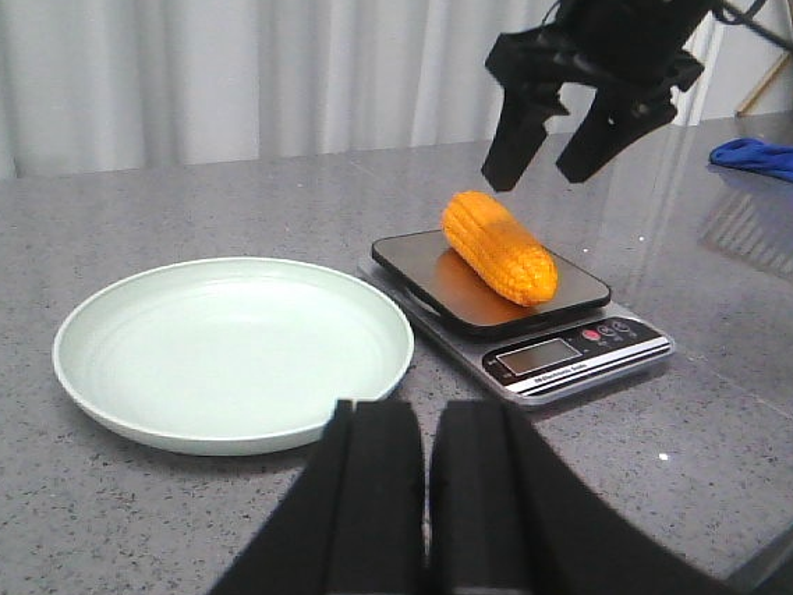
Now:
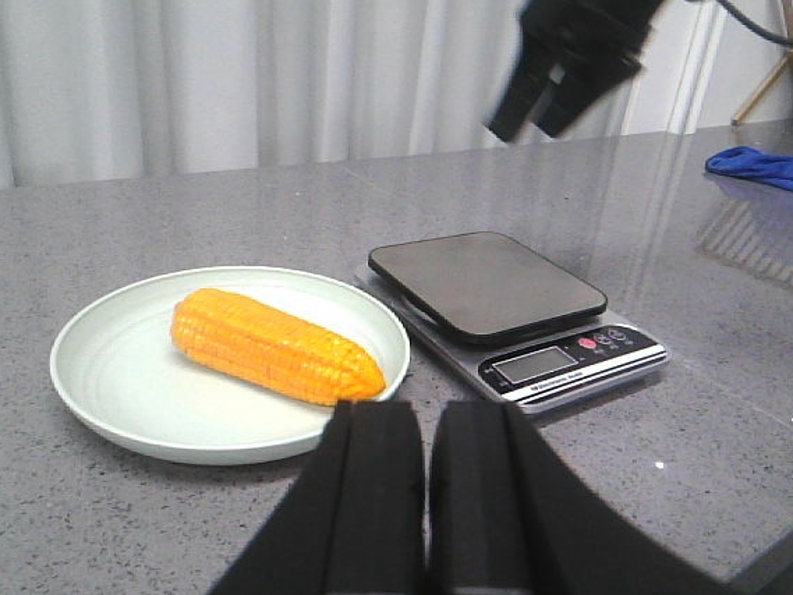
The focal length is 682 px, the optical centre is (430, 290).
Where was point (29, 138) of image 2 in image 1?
[31, 129]
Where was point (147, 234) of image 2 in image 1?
[149, 226]
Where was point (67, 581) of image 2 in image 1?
[71, 571]
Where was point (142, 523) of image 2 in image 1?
[146, 513]
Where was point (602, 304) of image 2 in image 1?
[606, 296]
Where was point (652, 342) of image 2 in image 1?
[657, 333]
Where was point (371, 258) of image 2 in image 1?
[374, 249]
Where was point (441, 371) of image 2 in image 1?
[444, 362]
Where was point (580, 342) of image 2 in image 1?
[584, 333]
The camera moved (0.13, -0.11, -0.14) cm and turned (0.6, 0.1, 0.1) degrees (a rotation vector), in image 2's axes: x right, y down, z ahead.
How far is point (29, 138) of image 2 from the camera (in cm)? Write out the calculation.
Match in image 1: (31, 129)
Lens distortion: small
Corrected for the turn = (31, 129) rotated by (-0.6, -0.1, -0.1) degrees = (30, 137)
Parallax in x = 30 - 29 = 1 px, too small to triangulate
Depth by eye ≈ 64.9 cm
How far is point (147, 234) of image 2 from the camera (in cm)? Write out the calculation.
Match in image 1: (149, 226)
Lens distortion: small
Corrected for the turn = (149, 226) rotated by (-0.6, -0.1, -0.1) degrees = (148, 234)
Parallax in x = 148 - 147 = 1 px, too small to triangulate
Depth by eye ≈ 58.8 cm
